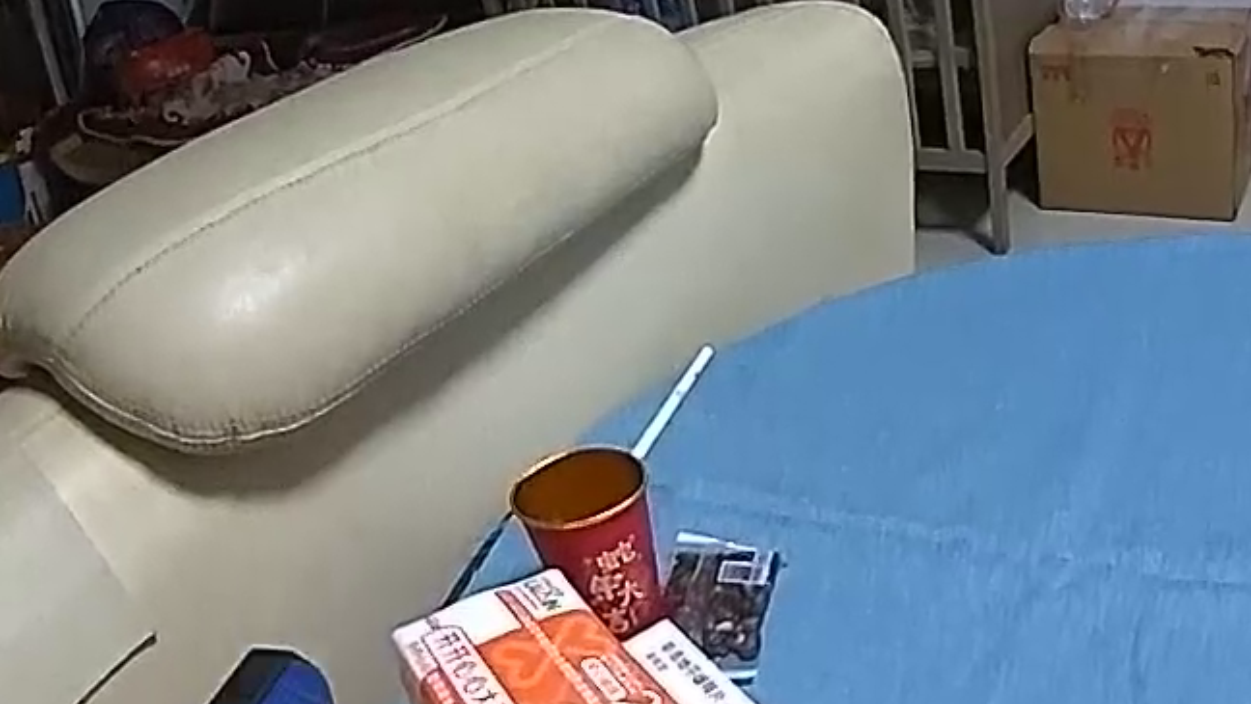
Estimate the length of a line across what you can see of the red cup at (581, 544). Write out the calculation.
Actual size: about 5.8 cm
Edge pixels: (536, 552), (654, 533)
Size in pixels = sqrt((654 - 536)^2 + (552 - 533)^2) = 120 px
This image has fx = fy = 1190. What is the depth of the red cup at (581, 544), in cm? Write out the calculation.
Distance from the camera = focal length * actual size / size in pixels = 1190 * 5.8 / 120 = 57.5 cm
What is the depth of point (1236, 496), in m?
0.620
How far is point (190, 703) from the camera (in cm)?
52.1
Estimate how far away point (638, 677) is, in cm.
46.3
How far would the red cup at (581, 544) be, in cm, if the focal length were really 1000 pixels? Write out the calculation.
Distance from the camera = focal length * actual size / size in pixels = 1000 * 5.8 / 120 = 48.3 cm
